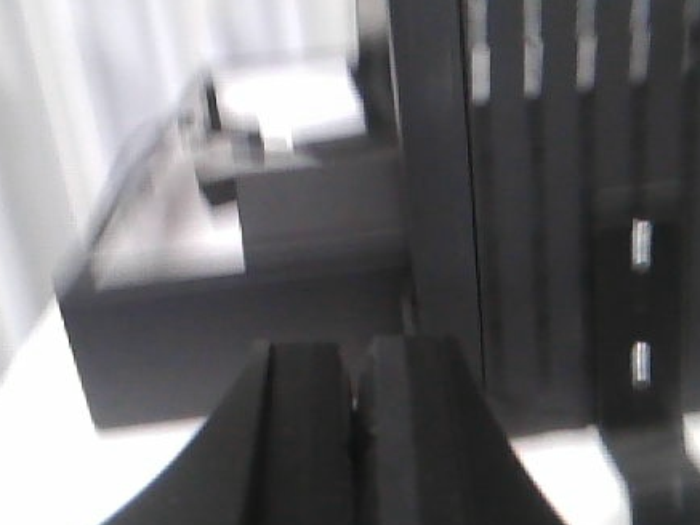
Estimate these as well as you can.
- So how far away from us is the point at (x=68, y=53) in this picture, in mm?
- 935 mm.
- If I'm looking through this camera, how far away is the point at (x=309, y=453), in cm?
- 8.8 cm.
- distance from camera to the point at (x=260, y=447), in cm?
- 8.6 cm.
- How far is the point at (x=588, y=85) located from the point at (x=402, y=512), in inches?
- 7.5 in.
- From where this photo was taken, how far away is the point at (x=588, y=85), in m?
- 0.237 m.
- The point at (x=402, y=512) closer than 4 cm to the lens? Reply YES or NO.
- NO.
